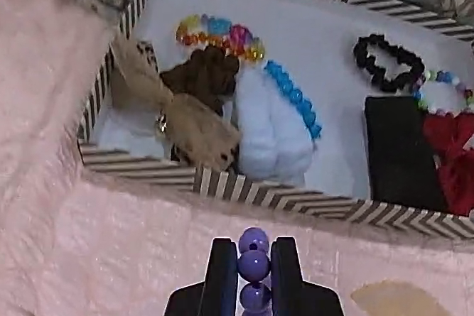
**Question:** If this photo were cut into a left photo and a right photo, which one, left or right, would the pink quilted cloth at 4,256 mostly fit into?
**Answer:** left

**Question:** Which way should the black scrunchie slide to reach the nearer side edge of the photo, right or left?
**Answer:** right

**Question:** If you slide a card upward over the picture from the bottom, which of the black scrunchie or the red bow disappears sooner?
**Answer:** the red bow

